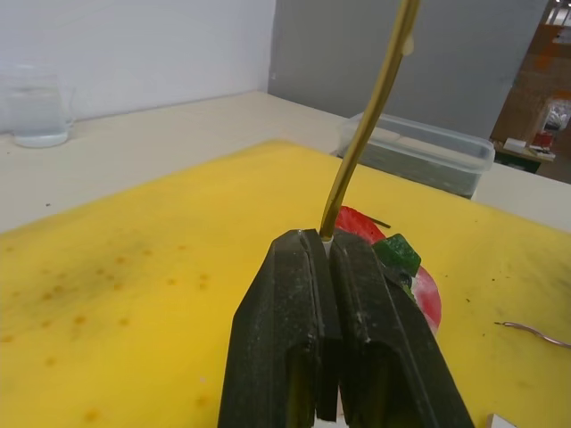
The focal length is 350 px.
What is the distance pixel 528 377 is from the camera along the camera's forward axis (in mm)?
220

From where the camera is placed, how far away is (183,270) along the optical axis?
268mm

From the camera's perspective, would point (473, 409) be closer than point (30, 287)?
Yes

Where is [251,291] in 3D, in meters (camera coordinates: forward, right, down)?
(0.070, -0.007, 0.015)

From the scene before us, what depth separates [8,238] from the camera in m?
0.272

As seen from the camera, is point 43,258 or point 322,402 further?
point 43,258

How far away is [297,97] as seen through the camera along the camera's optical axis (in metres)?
0.905

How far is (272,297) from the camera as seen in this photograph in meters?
0.063

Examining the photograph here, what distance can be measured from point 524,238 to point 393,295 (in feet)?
1.238

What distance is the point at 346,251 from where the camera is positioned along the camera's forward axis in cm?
7.5

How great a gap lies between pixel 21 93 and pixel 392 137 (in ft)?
1.788

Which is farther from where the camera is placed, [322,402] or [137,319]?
[137,319]

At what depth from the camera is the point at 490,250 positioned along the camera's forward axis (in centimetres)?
34.1

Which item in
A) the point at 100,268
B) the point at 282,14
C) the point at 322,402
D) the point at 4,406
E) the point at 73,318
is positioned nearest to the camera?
the point at 322,402

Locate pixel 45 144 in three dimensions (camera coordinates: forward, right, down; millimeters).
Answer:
(461, -322, -95)

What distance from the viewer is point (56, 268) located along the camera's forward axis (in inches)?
9.92

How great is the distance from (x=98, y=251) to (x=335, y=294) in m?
0.259

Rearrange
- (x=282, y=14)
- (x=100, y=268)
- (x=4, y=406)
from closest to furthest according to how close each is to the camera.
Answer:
(x=4, y=406) → (x=100, y=268) → (x=282, y=14)

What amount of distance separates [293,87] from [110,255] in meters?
0.740

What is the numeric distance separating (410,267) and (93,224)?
0.264m

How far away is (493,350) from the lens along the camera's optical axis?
23.5cm

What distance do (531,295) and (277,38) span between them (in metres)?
0.802

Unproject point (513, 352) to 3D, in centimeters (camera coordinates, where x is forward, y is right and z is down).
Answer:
(23.6, 15.3, 9.4)
